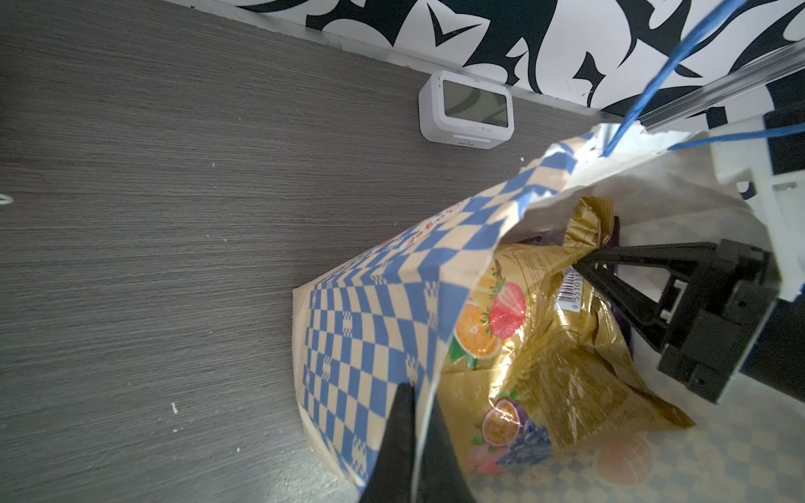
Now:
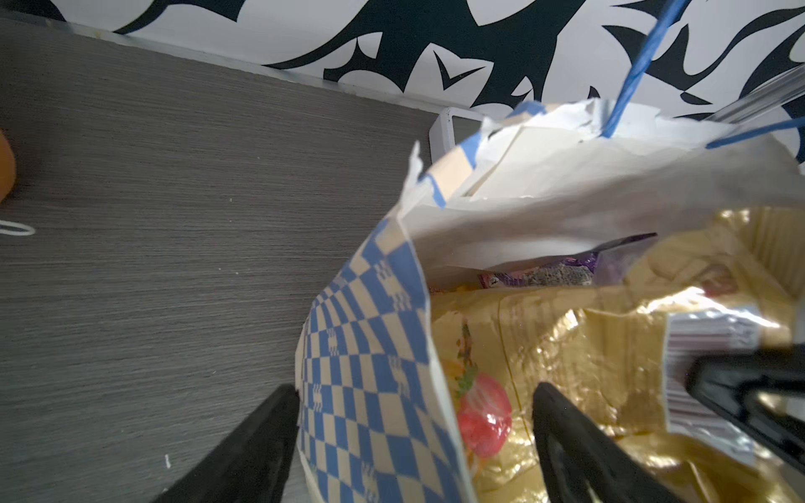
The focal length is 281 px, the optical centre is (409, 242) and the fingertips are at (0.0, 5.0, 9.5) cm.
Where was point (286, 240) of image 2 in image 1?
[273, 207]
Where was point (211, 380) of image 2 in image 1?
[208, 339]
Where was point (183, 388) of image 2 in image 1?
[182, 347]
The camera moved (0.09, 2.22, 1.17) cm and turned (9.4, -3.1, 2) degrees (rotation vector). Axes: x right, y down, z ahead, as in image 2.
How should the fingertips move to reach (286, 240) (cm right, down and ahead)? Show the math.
Same point in image 1: (273, 207)
Lens distortion: small, but non-square pixels can throw off triangulation
Depth by eye ≈ 30.1 cm
Right of the camera = (x - centre x) · depth / focal length = (286 - 409) · 30.1 / 281 = -13.2 cm
Down from the camera = (y - centre y) · depth / focal length = (240 - 242) · 30.1 / 281 = -0.2 cm
Offset = (right, down, depth) - fingertips = (-13.2, -0.2, 30.1) - (0.0, 5.0, 9.5) = (-13.2, -5.2, 20.6) cm
Between the fingers? no
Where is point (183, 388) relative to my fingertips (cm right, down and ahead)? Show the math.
Same point in image 1: (182, 347)
Lens distortion: small
Corrected for the turn = (182, 347) rotated by (-9.4, 3.1, -2) degrees = (194, 406)
Shift in y = 406 - 388 = 18 px
Pixels from centre = 406 - 242 = 164 px
Depth = (focal length · move down - pixels from centre · move ahead) / shift = (281 · 2.22 - 164 · 1.17) / 18 = (623.82 - 191.88) / 18 = 431.94 / 18 = 24.0 cm
Right of the camera ≈ -19.4 cm
Down from the camera ≈ 11.7 cm
Offset = (right, down, depth) - fingertips = (-19.4, 11.7, 24.0) - (0.0, 5.0, 9.5) = (-19.4, 6.7, 14.5) cm
Between the fingers? no
